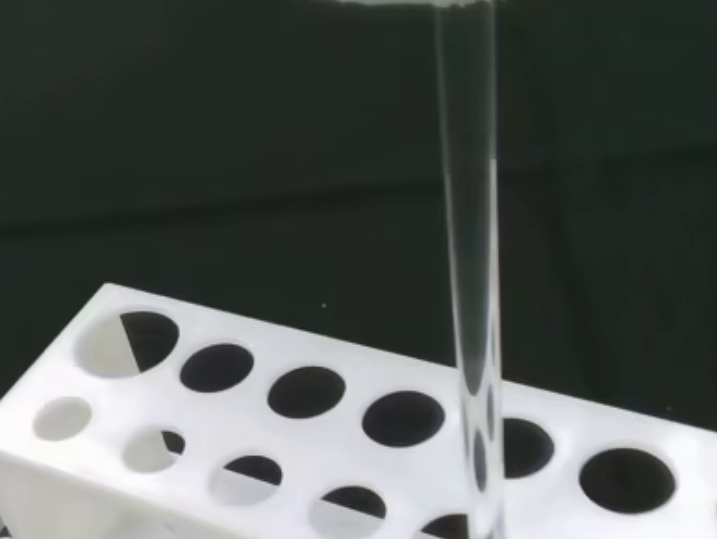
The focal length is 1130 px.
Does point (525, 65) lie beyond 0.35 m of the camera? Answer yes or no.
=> Yes
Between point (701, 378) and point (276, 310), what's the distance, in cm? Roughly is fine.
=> ~17 cm
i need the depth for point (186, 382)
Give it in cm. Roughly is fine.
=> ~34 cm
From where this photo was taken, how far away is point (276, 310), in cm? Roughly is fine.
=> ~47 cm
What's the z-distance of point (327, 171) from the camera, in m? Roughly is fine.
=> ~0.54 m
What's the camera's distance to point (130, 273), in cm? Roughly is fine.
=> ~50 cm
